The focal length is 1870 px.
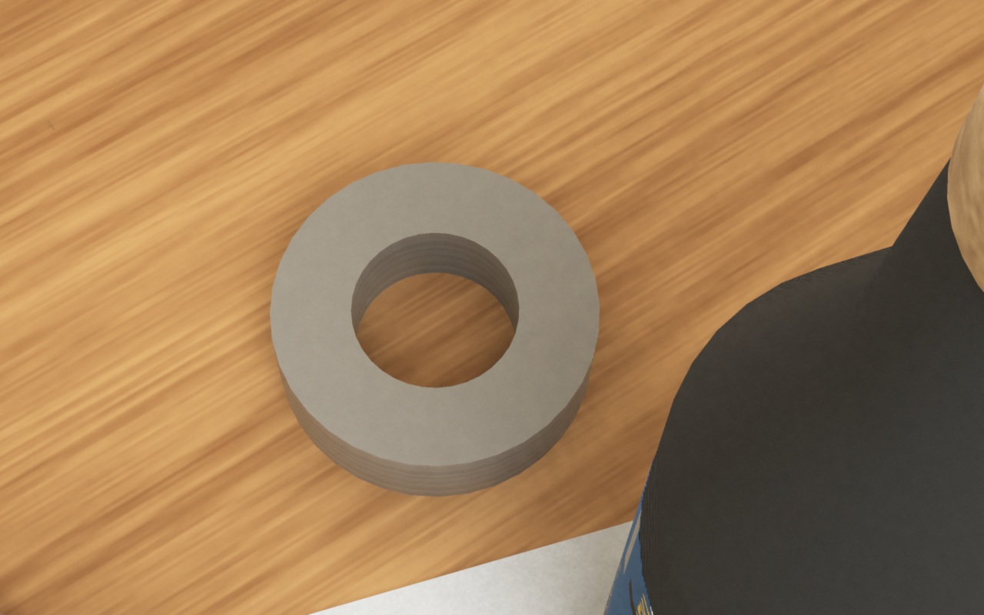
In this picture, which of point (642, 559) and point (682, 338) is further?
point (682, 338)

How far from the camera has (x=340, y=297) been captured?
1.170 ft

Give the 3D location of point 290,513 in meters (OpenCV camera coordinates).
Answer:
(-0.039, 0.040, 0.359)

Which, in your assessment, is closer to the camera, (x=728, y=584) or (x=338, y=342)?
(x=728, y=584)

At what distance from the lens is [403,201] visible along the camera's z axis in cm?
36.5

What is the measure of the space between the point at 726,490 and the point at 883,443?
3.0cm

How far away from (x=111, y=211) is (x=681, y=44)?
12.5 centimetres

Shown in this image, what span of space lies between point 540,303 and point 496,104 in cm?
5.7

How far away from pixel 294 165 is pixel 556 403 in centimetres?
8.1

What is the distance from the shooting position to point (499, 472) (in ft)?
1.167

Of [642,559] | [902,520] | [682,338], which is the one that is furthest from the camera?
[682,338]

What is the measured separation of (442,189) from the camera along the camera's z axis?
0.366 meters

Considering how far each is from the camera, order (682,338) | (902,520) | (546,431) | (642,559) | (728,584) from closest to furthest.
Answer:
(902,520) → (728,584) → (642,559) → (546,431) → (682,338)

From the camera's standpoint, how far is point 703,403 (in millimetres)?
213

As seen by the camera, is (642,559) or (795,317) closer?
(795,317)

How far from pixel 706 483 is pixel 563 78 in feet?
0.665

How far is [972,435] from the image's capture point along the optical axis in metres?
0.163

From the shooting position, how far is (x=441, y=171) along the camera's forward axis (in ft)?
1.206

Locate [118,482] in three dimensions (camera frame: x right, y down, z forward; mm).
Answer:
(-72, 34, 361)

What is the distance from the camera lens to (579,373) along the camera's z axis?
13.84 inches

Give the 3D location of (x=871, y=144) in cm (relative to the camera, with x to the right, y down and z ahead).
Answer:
(8.0, -3.4, 39.4)

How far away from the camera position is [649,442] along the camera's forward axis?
367mm

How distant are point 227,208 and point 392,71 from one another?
4.7 cm
